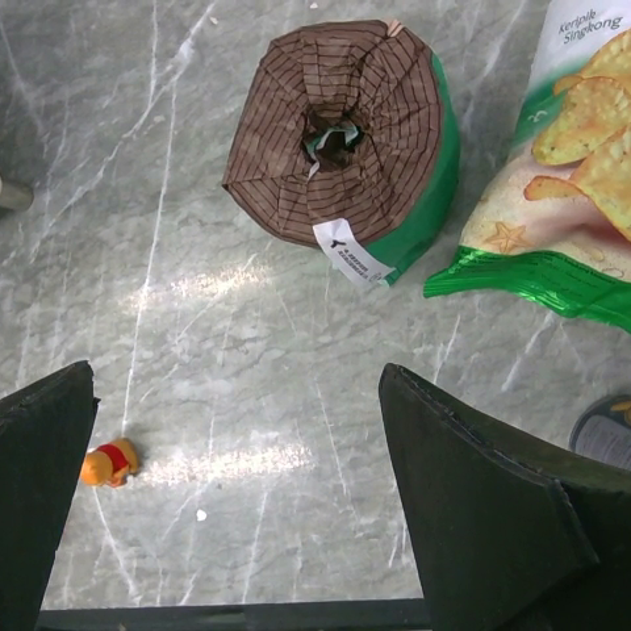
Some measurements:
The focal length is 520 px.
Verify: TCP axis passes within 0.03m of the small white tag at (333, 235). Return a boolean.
false
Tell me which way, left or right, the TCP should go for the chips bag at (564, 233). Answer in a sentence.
To reach the chips bag at (564, 233), the hand has to go right.
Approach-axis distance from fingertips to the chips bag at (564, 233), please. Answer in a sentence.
Ignoring sideways offset, the chips bag at (564, 233) is ahead of the fingertips along the tool axis by 0.119m.
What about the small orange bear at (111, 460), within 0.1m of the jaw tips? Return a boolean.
false
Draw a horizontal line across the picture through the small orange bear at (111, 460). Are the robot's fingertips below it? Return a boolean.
False.
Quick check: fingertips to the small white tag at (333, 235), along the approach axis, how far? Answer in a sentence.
To be level with the small white tag at (333, 235), the gripper must still advance 0.117m.
